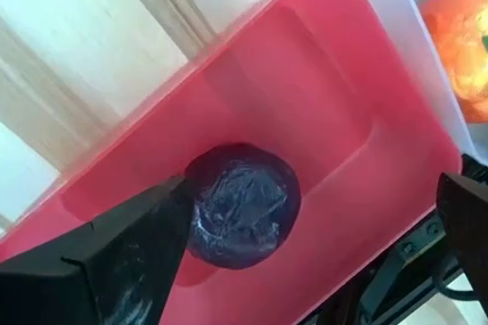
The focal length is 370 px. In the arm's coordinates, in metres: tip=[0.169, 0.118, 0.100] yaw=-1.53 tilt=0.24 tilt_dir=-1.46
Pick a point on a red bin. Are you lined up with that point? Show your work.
Red bin: at (289, 70)
Where the gripper would land: (254, 98)
Error right in the image: about 0.020 m
Error up in the image: about 0.014 m
Image right, in the arm's axes = (cos(yaw), sin(yaw)) = (cos(-1.53), sin(-1.53)) = (0.041, -0.999)
Image up, in the arm's axes = (-sin(yaw), cos(yaw)) = (0.999, 0.041)
Move = error right * image right + error up * image up = 0.020 * (0.041, -0.999) + 0.014 * (0.999, 0.041) = (0.015, -0.019) m
Target = tip + move = (0.169, 0.118) + (0.015, -0.019) = (0.184, 0.099) m
Distance to move = sqrt(0.015^2 + (-0.019)^2) = 0.024 m
Lined up (within 0.02 m)? 0.024 >= 0.02, so no
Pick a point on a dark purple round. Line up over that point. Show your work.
Dark purple round: at (244, 206)
Where the gripper would land: (254, 98)
Error right in the image: about -0.014 m
Error up in the image: about -0.036 m
Image right, in the arm's axes = (cos(yaw), sin(yaw)) = (cos(-1.53), sin(-1.53)) = (0.041, -0.999)
Image up, in the arm's axes = (-sin(yaw), cos(yaw)) = (0.999, 0.041)
Move = error right * image right + error up * image up = -0.014 * (0.041, -0.999) + (-0.036) * (0.999, 0.041) = (-0.037, 0.013) m
Target = tip + move = (0.169, 0.118) + (-0.037, 0.013) = (0.132, 0.131) m
Distance to move = sqrt((-0.037)^2 + 0.013^2) = 0.039 m
Already lined up (within 0.02 m)? 0.039 >= 0.02, so no
